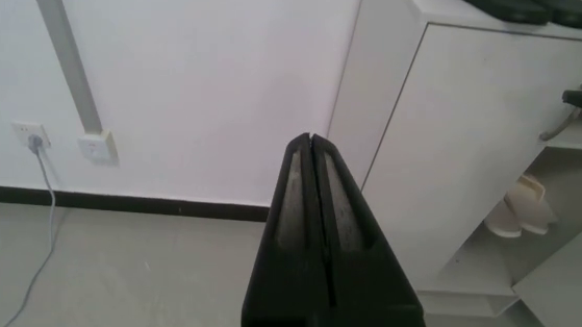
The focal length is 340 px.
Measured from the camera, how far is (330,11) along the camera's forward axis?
54.8 centimetres

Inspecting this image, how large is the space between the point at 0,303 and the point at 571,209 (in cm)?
113.4

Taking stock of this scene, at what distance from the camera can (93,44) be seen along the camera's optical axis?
1.881ft

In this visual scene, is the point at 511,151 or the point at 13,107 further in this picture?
the point at 13,107

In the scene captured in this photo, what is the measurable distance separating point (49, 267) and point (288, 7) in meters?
0.76

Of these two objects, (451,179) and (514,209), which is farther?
(514,209)

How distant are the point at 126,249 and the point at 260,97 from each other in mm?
494

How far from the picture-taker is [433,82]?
0.36 m

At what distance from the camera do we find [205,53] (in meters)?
0.59

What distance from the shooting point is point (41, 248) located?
2.532ft

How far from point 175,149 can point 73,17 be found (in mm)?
303

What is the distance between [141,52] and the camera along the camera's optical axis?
58.5 cm

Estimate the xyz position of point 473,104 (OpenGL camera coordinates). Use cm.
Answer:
(20.4, 6.6, -38.0)

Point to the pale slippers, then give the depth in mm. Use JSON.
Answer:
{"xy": [519, 203], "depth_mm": 665}

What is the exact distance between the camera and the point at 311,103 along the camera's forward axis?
26.04 inches

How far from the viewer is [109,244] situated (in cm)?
79.9

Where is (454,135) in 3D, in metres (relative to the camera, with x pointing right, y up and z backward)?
(0.197, 0.034, -0.412)

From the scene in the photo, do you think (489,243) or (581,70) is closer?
(581,70)
